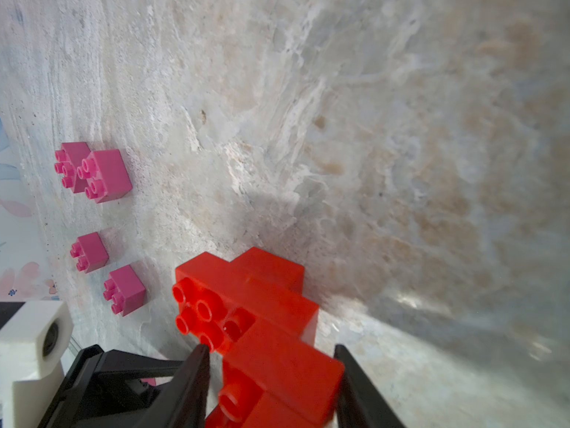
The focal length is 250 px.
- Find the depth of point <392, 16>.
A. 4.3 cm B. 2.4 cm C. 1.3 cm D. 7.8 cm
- D
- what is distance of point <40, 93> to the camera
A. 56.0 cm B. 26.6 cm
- B
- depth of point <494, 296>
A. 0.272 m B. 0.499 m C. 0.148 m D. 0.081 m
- D
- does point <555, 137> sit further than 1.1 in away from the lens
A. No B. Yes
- B
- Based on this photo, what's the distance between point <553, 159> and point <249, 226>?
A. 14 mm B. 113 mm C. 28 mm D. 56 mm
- B
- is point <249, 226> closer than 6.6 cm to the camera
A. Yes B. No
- B
